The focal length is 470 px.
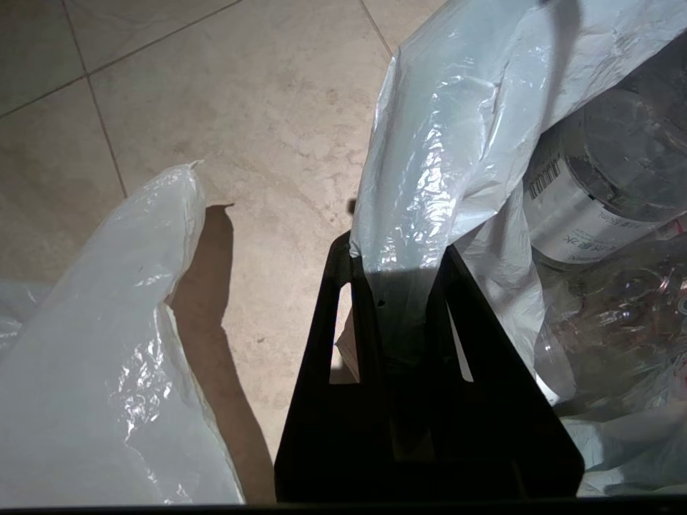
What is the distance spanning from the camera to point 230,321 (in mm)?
434

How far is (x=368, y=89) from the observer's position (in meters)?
0.487

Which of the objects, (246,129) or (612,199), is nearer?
(612,199)

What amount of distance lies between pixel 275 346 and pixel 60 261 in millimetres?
286

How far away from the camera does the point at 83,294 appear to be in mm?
337

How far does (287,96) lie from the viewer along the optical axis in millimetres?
500

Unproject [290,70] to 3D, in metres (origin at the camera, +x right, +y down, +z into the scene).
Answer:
(-0.057, -0.204, 0.510)

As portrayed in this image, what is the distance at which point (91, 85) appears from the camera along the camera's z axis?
55.5cm

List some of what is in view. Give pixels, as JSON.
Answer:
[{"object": "clear bottle", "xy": [635, 179]}]

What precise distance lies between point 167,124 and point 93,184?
110 mm

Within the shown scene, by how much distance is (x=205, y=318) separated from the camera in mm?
437

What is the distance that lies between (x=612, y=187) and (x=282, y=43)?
428mm

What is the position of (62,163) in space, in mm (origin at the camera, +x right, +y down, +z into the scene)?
(-324, -109, 543)

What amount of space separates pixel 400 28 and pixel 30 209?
0.464 m

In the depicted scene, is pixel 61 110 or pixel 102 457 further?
pixel 61 110

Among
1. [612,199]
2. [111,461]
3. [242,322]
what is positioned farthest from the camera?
[242,322]

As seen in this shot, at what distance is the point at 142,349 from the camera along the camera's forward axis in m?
0.308

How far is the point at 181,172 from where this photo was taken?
14.64 inches
